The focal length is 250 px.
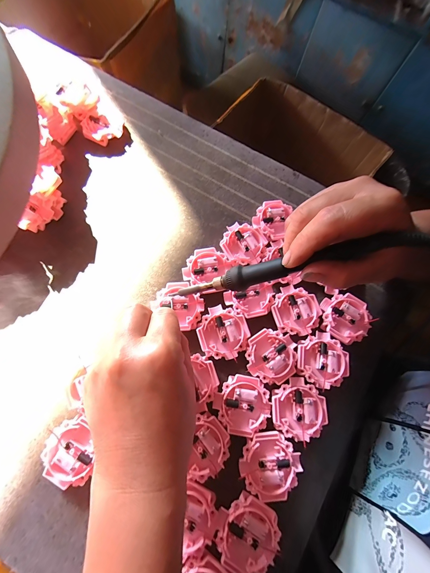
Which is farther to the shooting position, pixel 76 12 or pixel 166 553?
pixel 76 12

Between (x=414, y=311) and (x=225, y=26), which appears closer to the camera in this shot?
(x=414, y=311)

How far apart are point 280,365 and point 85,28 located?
141.3 cm

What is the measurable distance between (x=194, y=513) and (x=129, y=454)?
11.3 centimetres

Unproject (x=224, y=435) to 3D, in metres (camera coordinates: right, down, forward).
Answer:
(0.008, 0.138, 0.227)

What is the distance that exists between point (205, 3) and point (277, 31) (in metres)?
0.32

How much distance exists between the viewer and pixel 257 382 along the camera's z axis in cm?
24.4

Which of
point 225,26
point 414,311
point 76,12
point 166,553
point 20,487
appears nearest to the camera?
point 166,553

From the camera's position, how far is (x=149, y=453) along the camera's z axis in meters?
0.15

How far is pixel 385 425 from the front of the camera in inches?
10.64

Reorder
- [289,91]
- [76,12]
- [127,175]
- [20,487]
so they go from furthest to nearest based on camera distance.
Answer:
1. [76,12]
2. [289,91]
3. [127,175]
4. [20,487]

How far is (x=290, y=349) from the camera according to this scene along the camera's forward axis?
255 millimetres

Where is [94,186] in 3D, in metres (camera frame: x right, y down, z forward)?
(-0.154, -0.128, 0.315)

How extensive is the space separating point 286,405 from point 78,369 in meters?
0.21

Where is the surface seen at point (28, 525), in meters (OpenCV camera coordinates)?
(-0.160, 0.205, 0.211)

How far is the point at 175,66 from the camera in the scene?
0.88 meters

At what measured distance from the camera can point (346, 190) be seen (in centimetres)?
17.7

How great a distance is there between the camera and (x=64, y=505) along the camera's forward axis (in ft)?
0.71

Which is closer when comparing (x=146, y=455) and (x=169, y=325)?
(x=146, y=455)

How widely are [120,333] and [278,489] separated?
0.642 ft

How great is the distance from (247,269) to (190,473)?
0.19m

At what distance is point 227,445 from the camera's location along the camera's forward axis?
225mm

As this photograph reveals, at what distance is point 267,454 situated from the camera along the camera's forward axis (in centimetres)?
23.0
